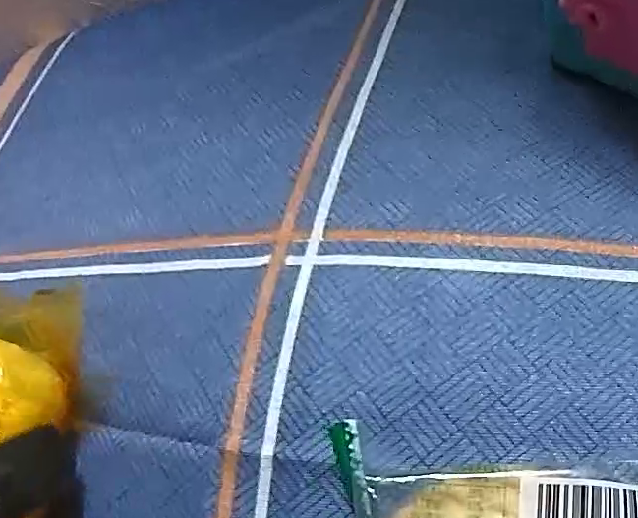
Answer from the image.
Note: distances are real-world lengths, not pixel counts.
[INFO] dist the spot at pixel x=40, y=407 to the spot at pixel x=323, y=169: 10.7cm
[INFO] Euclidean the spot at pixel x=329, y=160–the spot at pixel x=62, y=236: 10.9cm
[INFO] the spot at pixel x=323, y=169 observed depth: 18.4cm
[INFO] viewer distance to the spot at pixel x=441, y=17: 20.9cm
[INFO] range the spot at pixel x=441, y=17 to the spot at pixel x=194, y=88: 9.8cm
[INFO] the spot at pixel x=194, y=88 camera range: 23.4cm
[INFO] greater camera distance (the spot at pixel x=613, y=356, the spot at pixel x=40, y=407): The spot at pixel x=40, y=407
